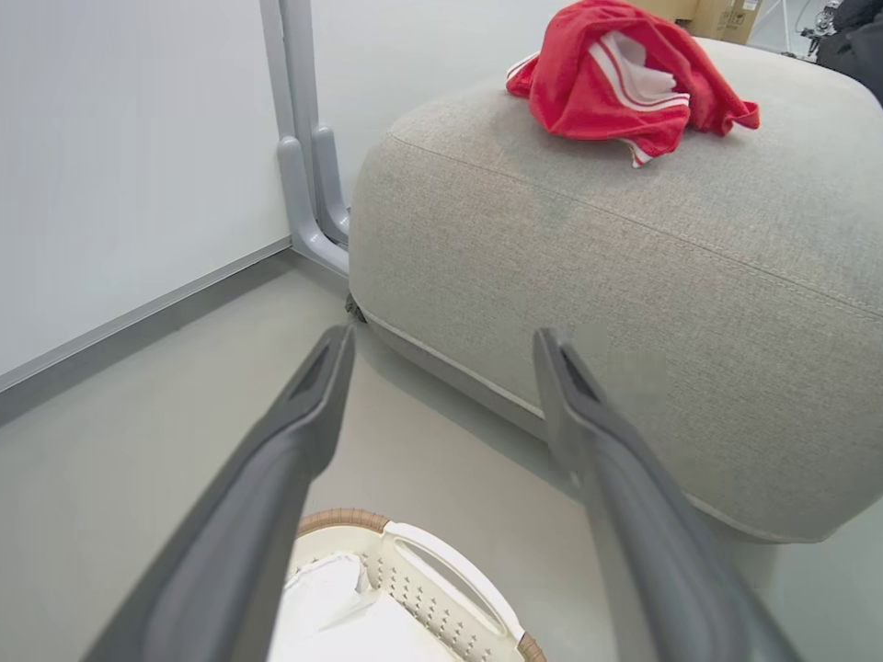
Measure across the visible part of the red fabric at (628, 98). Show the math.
Physical size ~ 12.5 cm
Edge pixels: (588, 139), (691, 36)
Size in pixels = sqrt((691 - 588)**2 + (139 - 36)**2) = 146 px
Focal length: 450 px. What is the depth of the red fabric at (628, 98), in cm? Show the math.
Depth = focal length * physical size / size in pixels = 450 * 12.5 / 146 = 38.5 cm
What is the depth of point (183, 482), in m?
0.53
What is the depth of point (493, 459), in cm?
58.6
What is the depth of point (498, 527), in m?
0.52
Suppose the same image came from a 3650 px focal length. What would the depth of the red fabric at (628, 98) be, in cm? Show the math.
Depth = focal length * physical size / size in pixels = 3650 * 12.5 / 146 = 312.5 cm
